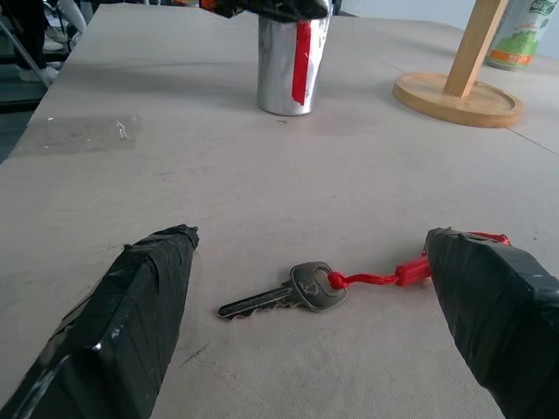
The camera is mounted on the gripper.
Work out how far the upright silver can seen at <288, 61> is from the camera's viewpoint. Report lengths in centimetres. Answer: 27.3 centimetres
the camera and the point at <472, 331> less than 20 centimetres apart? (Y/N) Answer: Y
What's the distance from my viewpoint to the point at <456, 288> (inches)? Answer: 3.3 inches
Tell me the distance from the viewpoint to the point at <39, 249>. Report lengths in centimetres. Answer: 15.5 centimetres
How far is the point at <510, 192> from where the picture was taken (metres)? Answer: 0.225 metres
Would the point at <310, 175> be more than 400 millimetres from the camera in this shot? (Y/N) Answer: N
